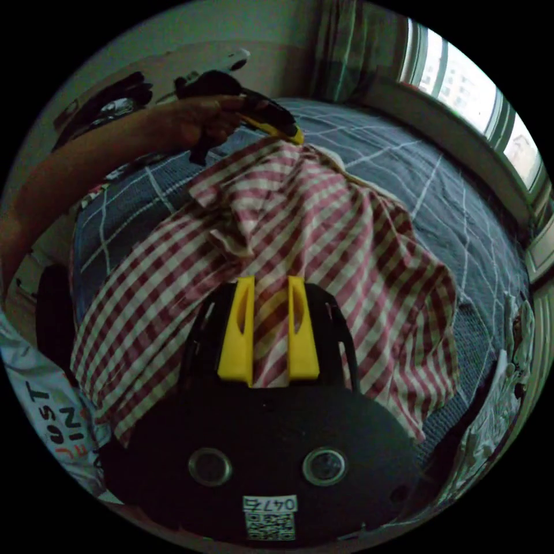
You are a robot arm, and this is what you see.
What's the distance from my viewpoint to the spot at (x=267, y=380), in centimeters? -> 13.4
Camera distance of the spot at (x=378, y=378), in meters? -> 0.138
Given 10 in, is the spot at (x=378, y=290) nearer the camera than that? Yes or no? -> Yes.
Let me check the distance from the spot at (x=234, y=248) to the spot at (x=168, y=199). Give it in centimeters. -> 19.6
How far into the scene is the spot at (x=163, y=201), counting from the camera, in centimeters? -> 23.6
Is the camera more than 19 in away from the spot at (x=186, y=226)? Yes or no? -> No.
